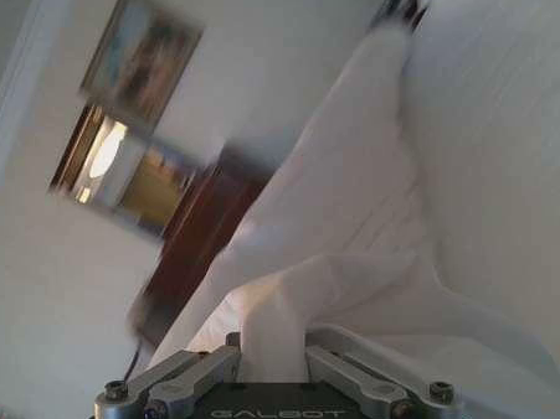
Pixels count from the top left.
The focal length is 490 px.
If I'm looking through this camera, how far away is the spot at [185, 31] (metres)? -> 3.02
In this photo, does the spot at [128, 89] lie less than 4 metres from the point the shot was taken from? -> Yep
What is the distance between the camera and the spot at [55, 217] (metres)? -> 3.25
Checking: how far is the spot at [4, 222] from my camera right now (metres)? -> 3.22
Report the point-to-point distance between the spot at [4, 222] and the spot at [55, 217]. (Unit: metres) -> 0.36
Along the viewing direction, how far away is the spot at [39, 291] (metres)? -> 3.34
